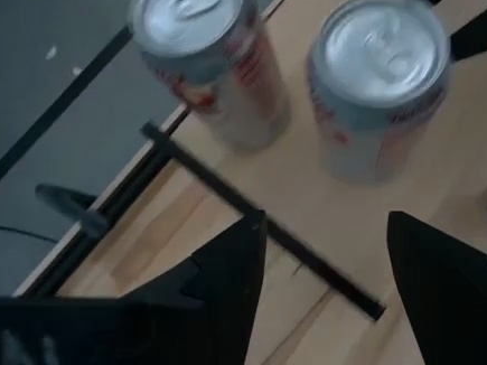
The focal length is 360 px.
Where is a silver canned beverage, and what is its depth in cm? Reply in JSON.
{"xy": [200, 38], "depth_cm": 16.0}
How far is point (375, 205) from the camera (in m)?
0.25
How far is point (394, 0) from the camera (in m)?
0.15
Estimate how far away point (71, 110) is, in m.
1.47
